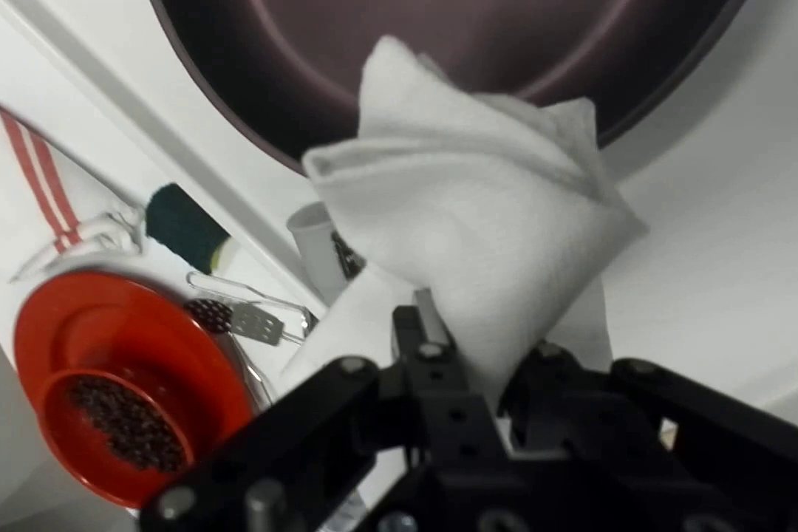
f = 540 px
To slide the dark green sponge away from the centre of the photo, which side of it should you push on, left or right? Right
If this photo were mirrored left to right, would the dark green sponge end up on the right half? Yes
